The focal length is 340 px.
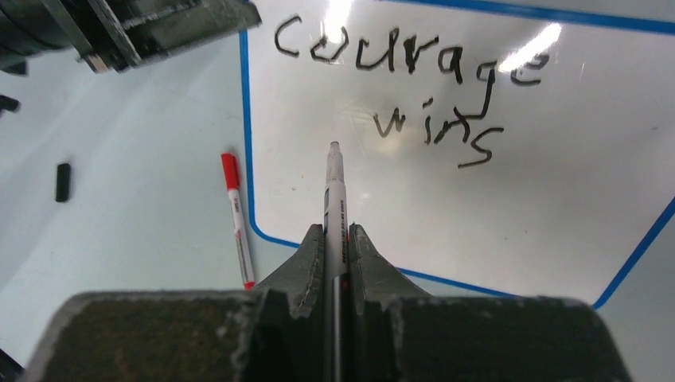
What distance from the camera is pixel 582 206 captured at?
0.756 feet

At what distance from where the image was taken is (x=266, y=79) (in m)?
0.240

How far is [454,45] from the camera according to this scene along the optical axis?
0.201 metres

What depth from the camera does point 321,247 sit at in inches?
4.49

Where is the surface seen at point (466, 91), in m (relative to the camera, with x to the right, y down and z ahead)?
(0.079, -0.063, 0.213)

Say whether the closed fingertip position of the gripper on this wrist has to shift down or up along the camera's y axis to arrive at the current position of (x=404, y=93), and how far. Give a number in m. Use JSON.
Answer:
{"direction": "up", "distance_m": 0.082}

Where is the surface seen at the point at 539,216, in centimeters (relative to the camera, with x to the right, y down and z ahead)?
(14.1, 1.7, 24.2)

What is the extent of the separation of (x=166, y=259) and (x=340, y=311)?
0.298 metres

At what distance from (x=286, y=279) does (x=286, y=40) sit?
0.603 feet

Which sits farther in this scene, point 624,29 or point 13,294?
point 13,294

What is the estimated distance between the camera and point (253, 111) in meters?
0.256

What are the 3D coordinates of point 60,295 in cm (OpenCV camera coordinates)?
(-27.6, 10.2, 33.4)

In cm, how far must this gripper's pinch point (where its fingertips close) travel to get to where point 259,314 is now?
10.9

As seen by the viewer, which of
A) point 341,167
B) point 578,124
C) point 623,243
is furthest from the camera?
point 623,243

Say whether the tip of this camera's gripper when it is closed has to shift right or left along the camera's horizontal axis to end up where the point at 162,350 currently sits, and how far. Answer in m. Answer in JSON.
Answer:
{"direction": "left", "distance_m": 0.016}

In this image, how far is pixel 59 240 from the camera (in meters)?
0.351

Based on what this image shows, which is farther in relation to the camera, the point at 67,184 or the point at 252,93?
the point at 67,184

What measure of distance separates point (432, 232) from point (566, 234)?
0.093 meters

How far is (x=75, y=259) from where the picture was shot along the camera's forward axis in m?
0.344

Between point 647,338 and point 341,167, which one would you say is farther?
point 647,338

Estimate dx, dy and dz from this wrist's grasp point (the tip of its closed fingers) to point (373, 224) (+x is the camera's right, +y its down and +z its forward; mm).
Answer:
(28, 9, 133)

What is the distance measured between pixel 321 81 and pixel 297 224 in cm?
12.7

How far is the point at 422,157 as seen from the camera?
0.792 ft

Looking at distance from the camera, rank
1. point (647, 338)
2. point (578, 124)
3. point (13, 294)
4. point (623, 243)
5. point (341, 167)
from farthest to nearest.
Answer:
1. point (13, 294)
2. point (647, 338)
3. point (623, 243)
4. point (578, 124)
5. point (341, 167)

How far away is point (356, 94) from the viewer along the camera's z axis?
23.1cm

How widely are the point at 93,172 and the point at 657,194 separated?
1.636 ft

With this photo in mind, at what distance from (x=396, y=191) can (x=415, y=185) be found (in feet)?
0.050
